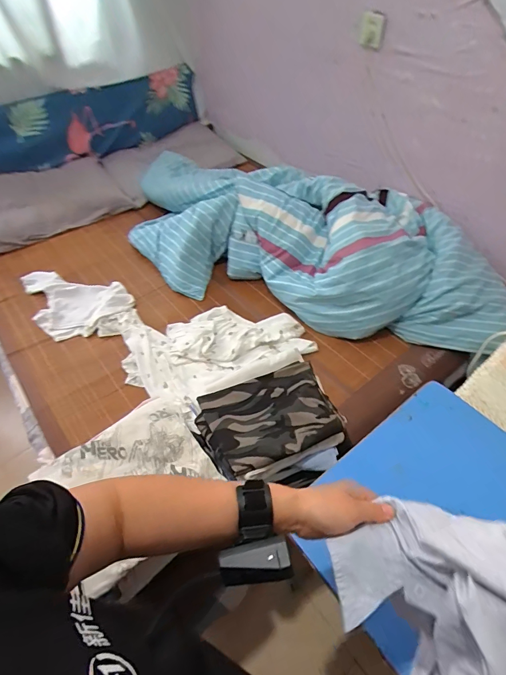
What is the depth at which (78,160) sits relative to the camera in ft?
6.345

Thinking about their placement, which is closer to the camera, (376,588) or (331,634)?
(376,588)

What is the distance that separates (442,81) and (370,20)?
1.047 ft

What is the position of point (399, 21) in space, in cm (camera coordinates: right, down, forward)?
(49.1, -105.6, 122.3)

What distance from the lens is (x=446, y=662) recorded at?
35.7cm

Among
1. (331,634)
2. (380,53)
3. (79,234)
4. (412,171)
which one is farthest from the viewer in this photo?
(79,234)

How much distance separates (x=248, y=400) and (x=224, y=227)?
0.905 meters

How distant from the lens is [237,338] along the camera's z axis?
126.9cm

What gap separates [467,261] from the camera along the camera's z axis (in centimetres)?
120.6

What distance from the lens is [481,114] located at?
47.30 inches

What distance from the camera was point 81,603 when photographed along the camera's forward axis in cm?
21.7

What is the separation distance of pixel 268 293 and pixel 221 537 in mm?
1133

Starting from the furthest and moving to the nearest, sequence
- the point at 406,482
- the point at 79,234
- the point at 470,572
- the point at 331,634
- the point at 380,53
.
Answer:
the point at 79,234, the point at 380,53, the point at 331,634, the point at 406,482, the point at 470,572

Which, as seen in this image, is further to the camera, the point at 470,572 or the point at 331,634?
the point at 331,634

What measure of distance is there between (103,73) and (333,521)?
225.8cm

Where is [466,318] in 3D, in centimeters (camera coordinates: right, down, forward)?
(68.2, -6.0, 117.0)

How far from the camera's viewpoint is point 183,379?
3.828 ft

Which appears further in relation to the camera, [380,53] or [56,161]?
[56,161]

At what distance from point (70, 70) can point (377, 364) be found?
2.004 meters

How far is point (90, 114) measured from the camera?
6.114 feet

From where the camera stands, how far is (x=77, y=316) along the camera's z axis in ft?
4.448

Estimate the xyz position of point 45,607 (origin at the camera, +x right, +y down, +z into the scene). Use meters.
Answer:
(-0.113, 0.147, 0.200)

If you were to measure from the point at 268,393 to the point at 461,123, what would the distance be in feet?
3.986
